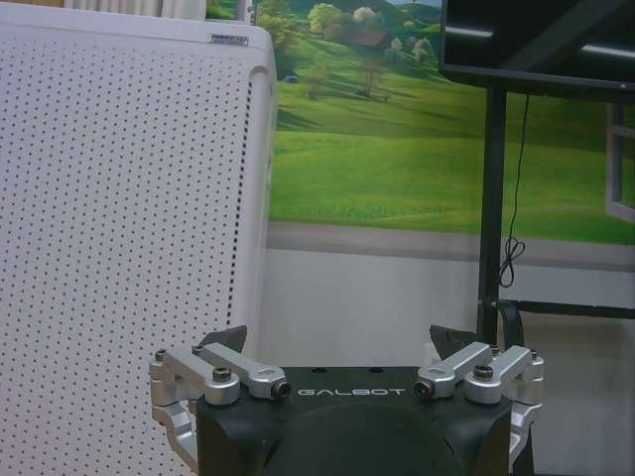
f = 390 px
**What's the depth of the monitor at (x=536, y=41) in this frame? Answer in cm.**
About 97.1cm

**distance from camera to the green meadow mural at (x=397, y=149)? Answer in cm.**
About 119.9cm

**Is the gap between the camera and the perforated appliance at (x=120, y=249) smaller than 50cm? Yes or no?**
No

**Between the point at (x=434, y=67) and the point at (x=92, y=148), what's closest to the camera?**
The point at (x=92, y=148)

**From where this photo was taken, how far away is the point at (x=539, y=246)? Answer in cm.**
About 118.9cm

